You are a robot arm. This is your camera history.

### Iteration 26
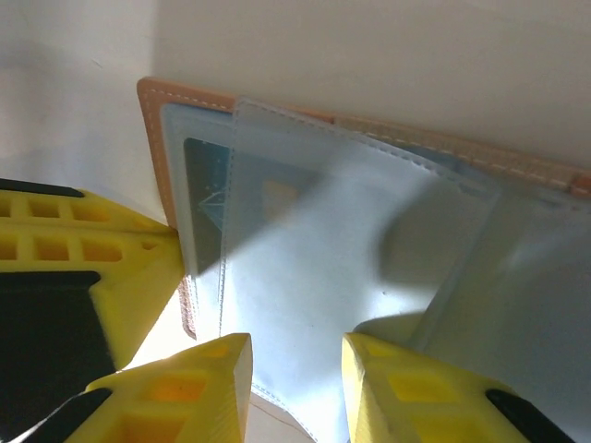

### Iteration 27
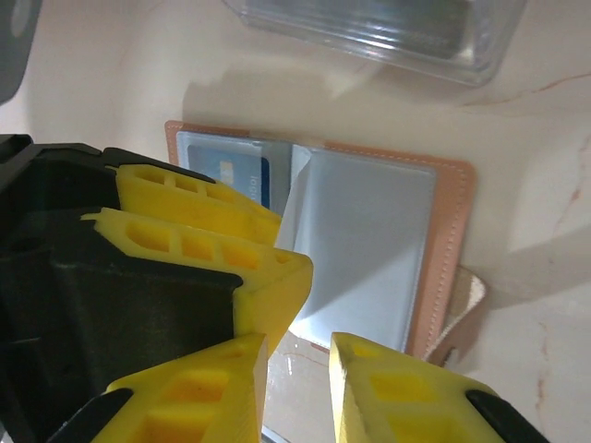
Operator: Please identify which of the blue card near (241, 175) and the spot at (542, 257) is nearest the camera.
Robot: the spot at (542, 257)
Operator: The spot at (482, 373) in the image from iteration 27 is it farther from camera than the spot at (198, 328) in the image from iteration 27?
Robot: yep
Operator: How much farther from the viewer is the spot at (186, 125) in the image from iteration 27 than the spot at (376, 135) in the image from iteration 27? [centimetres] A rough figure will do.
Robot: around 6 cm
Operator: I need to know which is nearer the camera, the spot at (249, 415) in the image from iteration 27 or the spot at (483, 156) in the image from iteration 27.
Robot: the spot at (249, 415) in the image from iteration 27
